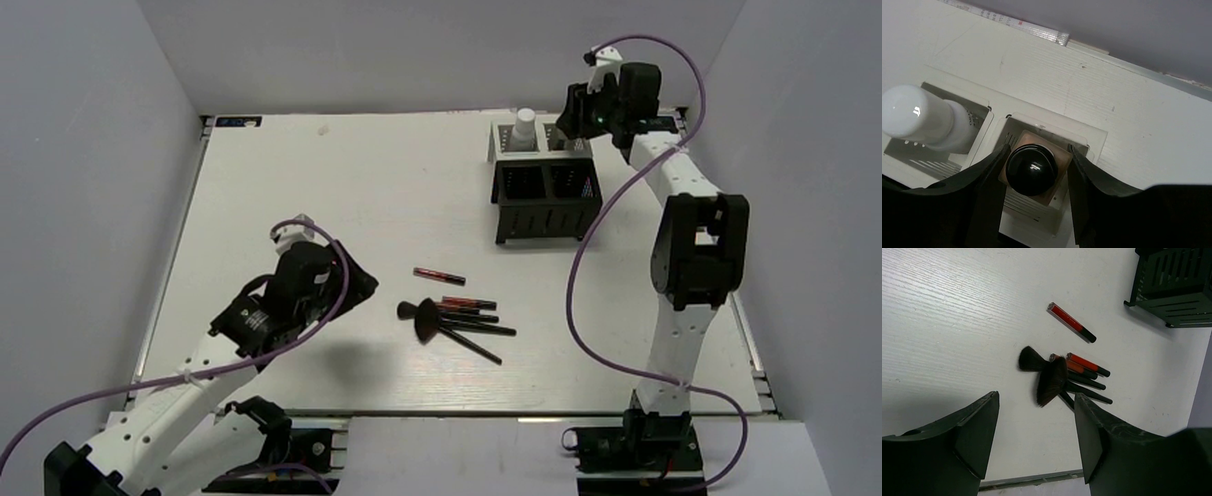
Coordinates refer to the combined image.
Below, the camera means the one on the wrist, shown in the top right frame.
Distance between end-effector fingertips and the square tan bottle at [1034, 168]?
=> 1.5 inches
